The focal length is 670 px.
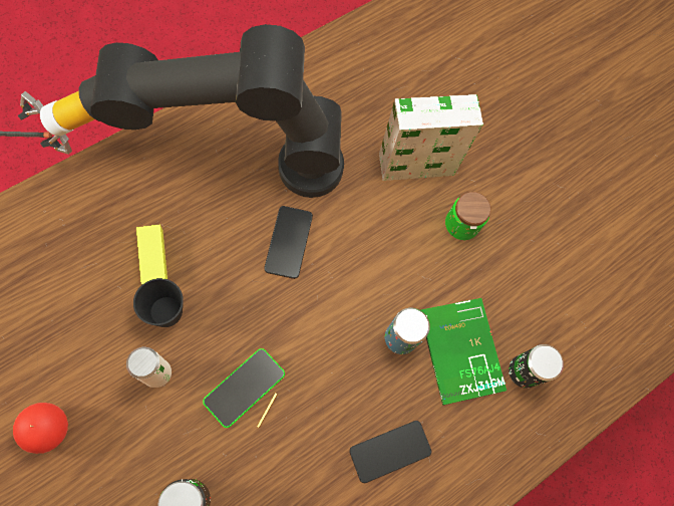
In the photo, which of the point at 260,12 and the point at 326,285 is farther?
the point at 260,12

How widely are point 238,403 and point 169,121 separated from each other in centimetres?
59.5

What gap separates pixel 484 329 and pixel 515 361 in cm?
8.6

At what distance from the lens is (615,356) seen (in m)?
1.331

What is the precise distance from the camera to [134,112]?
3.840 ft

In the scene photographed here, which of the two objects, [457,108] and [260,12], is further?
[260,12]

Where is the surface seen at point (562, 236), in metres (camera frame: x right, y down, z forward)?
(0.476, -0.035, 1.403)

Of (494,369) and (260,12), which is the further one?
(260,12)

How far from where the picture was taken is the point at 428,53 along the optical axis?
1.515 meters

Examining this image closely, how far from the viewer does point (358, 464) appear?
4.030 feet

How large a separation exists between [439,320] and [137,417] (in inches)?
23.15

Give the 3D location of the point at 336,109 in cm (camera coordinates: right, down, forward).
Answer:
(0.0, -26.6, 125.8)

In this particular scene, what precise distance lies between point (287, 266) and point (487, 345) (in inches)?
16.66

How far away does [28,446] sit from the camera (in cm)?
114.8

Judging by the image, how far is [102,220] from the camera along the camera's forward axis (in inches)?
52.89

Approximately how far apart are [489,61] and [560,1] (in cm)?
25.8

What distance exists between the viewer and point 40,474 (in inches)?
47.14

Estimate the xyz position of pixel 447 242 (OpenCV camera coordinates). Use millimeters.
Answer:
(229, -22, 1380)

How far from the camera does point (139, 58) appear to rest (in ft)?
3.838

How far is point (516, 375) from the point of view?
1268 millimetres

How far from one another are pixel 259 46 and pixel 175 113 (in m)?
0.444
